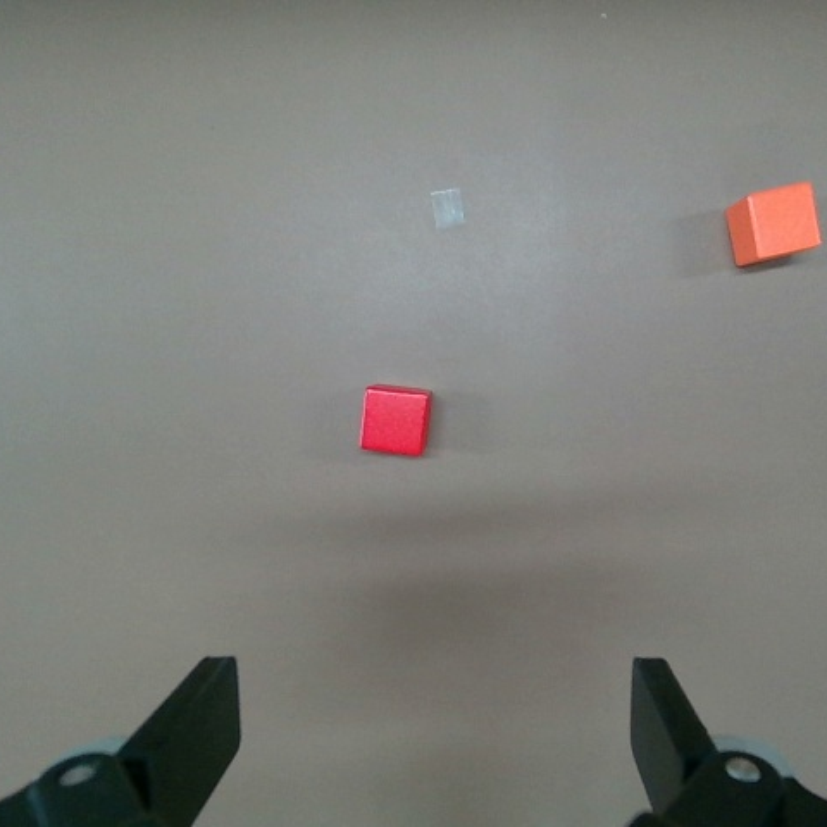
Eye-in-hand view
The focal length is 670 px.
<question>Cropping away the lower part of the picture bit by bit, which of the orange cube seen at [774, 223] or the red block seen at [395, 412] is the last to remain?</question>
<answer>The orange cube</answer>
<question>After a quarter turn clockwise of the image, which of the red block seen at [395, 412] or the orange cube seen at [774, 223] lies closer to the left edge?</question>
<answer>The red block</answer>
<question>In a 1x2 grid whose cells are indexed by increasing x, which cell contains the orange cube seen at [774, 223], column 1 or column 0?</question>
<answer>Column 1</answer>
